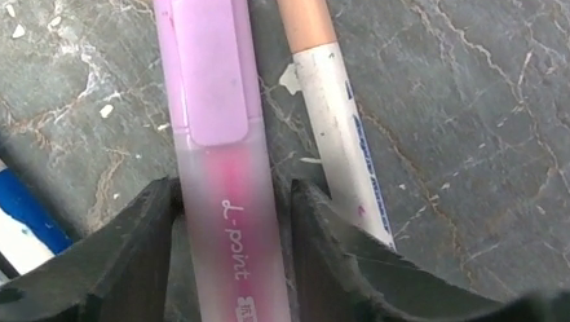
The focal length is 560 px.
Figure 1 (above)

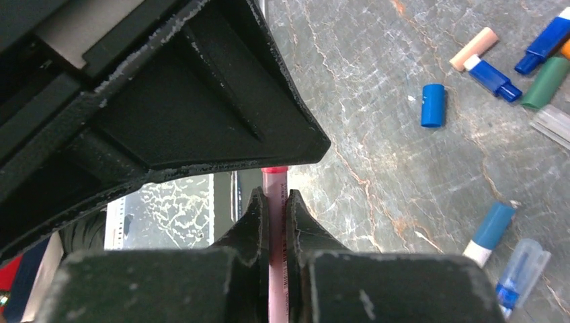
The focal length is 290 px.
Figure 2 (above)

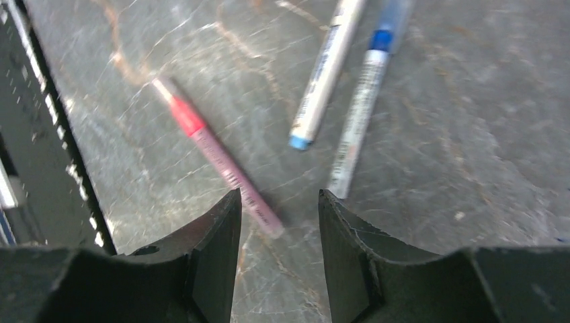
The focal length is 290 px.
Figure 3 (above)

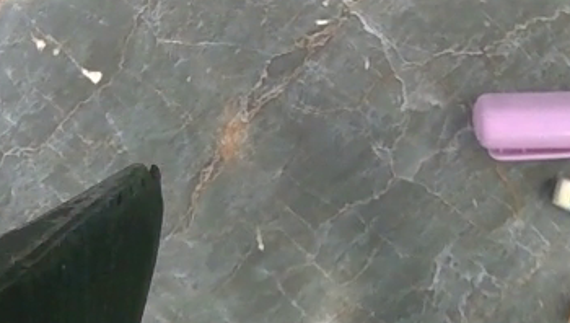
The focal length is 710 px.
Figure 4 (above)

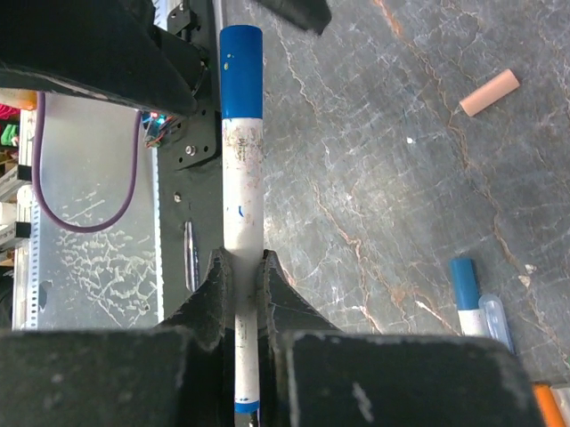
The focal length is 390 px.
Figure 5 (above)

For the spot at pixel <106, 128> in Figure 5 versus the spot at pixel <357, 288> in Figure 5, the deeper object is the spot at pixel <106, 128> in Figure 5.
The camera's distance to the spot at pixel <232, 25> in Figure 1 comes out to 134 millimeters.
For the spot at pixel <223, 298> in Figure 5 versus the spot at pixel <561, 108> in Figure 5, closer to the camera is the spot at pixel <223, 298> in Figure 5.
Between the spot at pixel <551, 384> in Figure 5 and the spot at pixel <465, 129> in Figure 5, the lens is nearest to the spot at pixel <551, 384> in Figure 5.
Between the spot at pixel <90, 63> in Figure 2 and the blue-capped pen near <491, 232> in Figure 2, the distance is 224 millimeters.
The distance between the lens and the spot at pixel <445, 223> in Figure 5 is 253 millimeters.
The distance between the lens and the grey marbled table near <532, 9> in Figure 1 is 159 millimeters.
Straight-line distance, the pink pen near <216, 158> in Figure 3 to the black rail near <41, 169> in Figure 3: 121 millimeters.
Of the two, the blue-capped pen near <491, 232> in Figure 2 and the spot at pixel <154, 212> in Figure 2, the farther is the spot at pixel <154, 212> in Figure 2.
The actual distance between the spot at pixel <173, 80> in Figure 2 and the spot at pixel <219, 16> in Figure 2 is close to 26 millimeters.
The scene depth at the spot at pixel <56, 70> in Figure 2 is 65 millimeters.
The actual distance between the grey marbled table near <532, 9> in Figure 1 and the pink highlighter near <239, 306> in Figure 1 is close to 114 millimeters.
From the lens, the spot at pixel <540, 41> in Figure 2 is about 178 millimeters away.
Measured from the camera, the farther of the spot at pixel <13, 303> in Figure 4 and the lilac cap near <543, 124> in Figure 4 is the lilac cap near <543, 124> in Figure 4.
